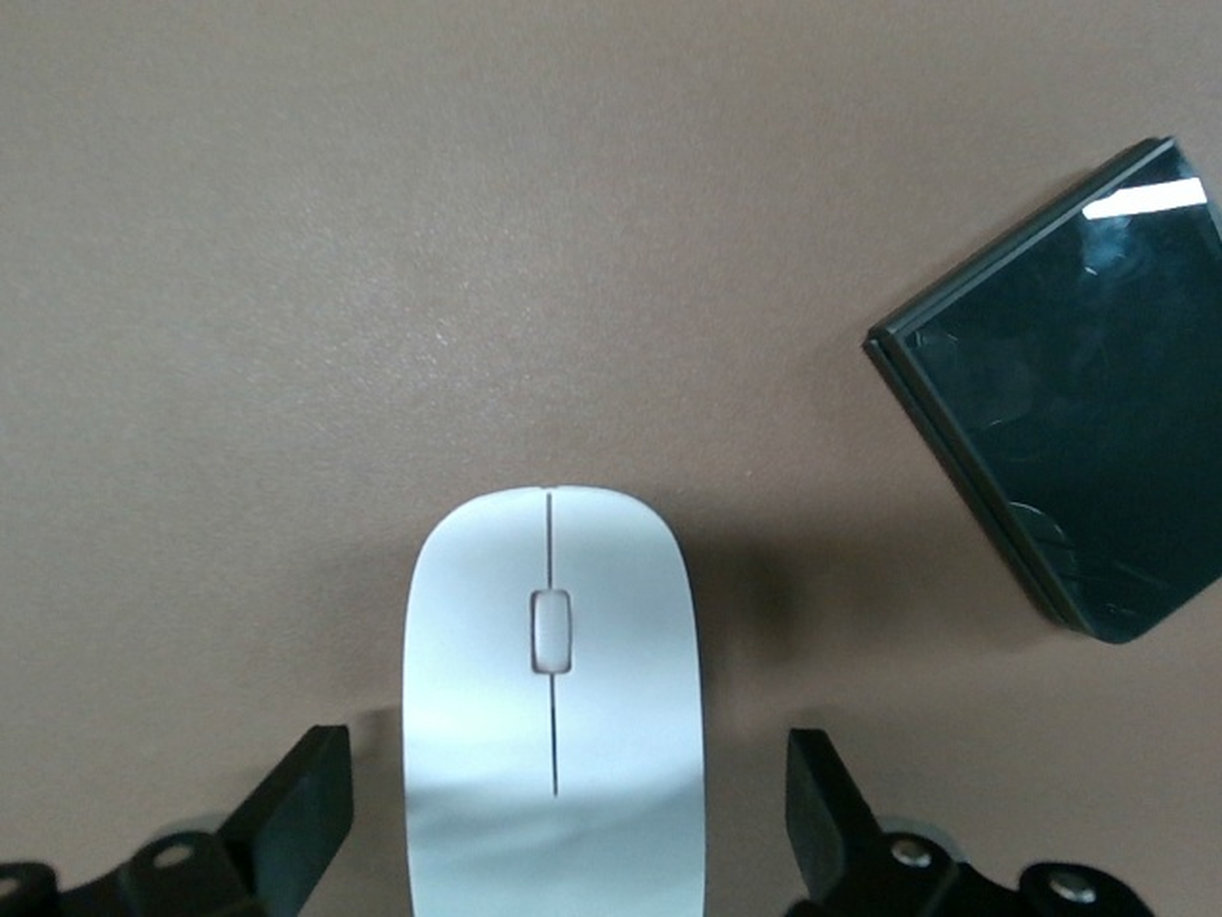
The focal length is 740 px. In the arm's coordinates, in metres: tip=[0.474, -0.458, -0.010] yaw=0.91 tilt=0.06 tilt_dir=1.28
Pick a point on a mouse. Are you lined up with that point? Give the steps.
Mouse: pixel (550, 705)
Going straight down, the gripper lands at: (570, 746)
Error right in the picture ~ -0.004 m
Error up in the picture ~ 0.016 m
Picture right, in the arm's axes = (cos(yaw), sin(yaw)) = (cos(0.91), sin(0.91)) = (0.614, 0.790)
Picture up, in the arm's axes = (-sin(yaw), cos(yaw)) = (-0.790, 0.614)
Move = error right * picture right + error up * picture up = -0.004 * (0.614, 0.790) + 0.016 * (-0.790, 0.614) = (-0.015, 0.007) m
Target = tip + move = (0.474, -0.458) + (-0.015, 0.007) = (0.459, -0.451) m
Distance to move = sqrt((-0.015)**2 + 0.007**2) = 0.017 m
Lined up (within 0.02 m)? 0.017 < 0.02, so yes
